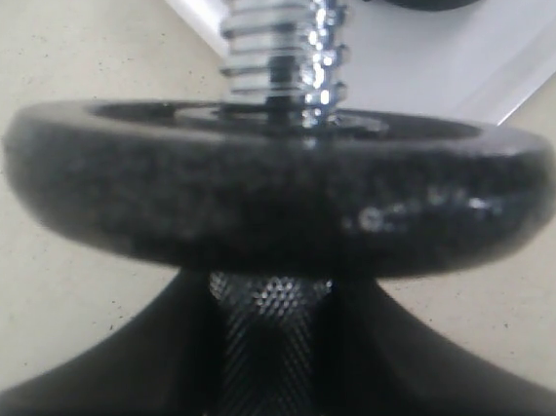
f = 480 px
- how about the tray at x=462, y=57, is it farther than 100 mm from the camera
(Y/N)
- Y
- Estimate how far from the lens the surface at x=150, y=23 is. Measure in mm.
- 265 mm
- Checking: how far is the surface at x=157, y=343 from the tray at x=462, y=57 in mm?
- 233 mm
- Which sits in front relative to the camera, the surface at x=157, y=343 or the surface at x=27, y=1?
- The surface at x=157, y=343
